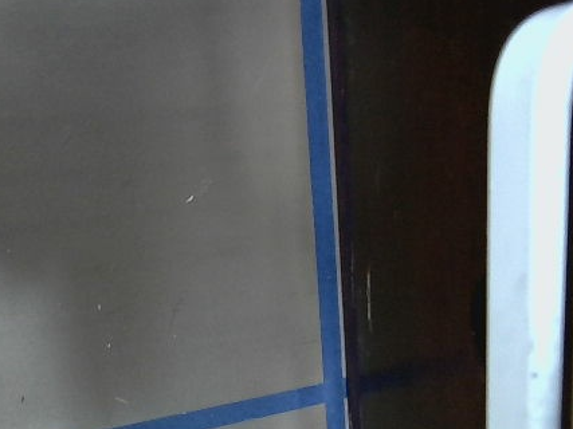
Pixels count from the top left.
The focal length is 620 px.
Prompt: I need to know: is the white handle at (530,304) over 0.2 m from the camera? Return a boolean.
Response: false

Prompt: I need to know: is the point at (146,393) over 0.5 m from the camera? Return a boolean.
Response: false

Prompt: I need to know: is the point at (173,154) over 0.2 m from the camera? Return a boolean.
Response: true

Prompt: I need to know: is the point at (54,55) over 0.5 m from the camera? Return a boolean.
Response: false

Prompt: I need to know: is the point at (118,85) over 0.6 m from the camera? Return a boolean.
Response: false

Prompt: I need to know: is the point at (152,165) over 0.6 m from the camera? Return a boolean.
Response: false

